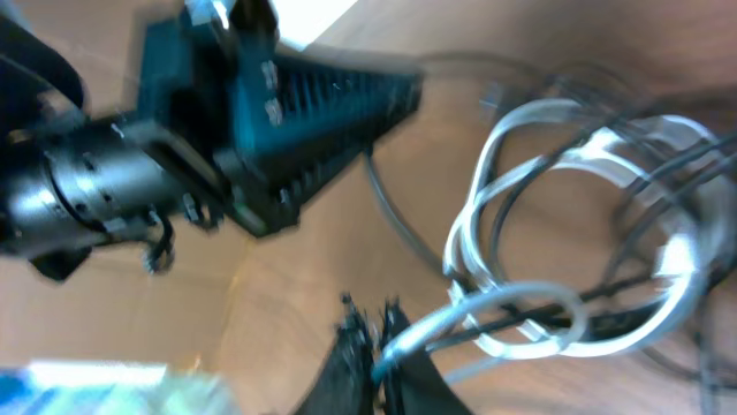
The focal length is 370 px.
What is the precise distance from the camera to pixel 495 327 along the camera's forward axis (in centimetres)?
25.0

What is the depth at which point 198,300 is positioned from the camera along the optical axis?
0.82 meters

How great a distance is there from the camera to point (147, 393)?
776 millimetres

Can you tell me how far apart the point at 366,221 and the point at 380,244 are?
0.154 ft

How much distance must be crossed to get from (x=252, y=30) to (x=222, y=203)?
0.11m

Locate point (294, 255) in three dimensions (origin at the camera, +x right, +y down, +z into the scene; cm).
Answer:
(-11.7, 8.2, 62.0)

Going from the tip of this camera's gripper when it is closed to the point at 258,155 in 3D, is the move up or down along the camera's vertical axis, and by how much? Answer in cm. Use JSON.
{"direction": "up", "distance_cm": 5.2}

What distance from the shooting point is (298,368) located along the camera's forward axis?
0.51 meters

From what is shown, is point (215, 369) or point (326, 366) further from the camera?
point (215, 369)

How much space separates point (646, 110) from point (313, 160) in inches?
8.05

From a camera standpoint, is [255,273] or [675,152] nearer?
[675,152]

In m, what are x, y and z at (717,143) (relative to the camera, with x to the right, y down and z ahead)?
(0.178, -0.031, 0.186)

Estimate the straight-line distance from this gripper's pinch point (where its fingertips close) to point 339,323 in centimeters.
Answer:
37.0

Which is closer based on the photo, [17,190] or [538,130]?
[17,190]

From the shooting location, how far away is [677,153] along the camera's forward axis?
0.20 metres

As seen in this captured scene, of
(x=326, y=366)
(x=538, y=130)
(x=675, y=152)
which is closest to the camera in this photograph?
(x=326, y=366)

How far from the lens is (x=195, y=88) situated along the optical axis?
127mm

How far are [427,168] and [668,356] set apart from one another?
24.5cm

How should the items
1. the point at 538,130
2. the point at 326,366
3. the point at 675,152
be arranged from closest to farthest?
1. the point at 326,366
2. the point at 675,152
3. the point at 538,130

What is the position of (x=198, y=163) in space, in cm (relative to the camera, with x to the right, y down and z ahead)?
(-5.7, -1.5, 12.7)

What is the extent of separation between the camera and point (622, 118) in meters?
0.23

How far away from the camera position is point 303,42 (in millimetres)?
907

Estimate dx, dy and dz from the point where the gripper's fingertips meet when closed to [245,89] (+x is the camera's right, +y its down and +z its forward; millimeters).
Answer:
(-44, -78, 44)

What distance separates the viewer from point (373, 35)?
0.58 m

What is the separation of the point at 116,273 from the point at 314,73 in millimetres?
783

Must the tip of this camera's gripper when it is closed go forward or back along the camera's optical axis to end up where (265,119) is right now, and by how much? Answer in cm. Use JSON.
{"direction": "forward", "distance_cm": 3.9}

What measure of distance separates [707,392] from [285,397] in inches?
18.78
